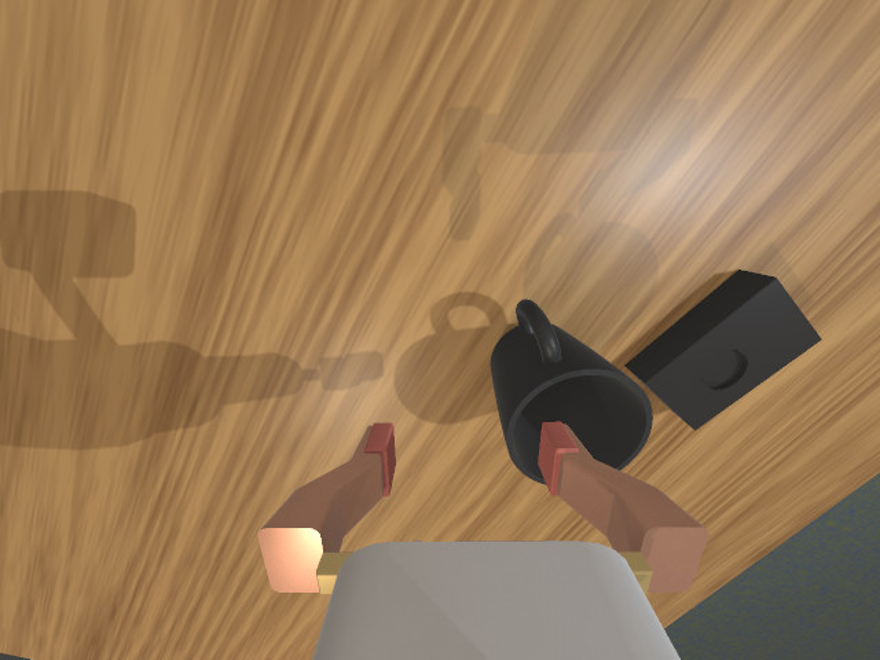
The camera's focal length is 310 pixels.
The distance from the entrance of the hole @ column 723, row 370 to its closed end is 5 millimeters.
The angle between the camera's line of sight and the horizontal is 68 deg.
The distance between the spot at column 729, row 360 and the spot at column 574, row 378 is 108 millimeters.
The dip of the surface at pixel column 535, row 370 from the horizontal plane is 87 deg.
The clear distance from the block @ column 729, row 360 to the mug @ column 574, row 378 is 39 millimeters.
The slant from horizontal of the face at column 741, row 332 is 0 deg.
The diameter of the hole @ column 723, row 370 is 33 millimeters.
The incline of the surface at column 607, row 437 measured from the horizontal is 87 deg.
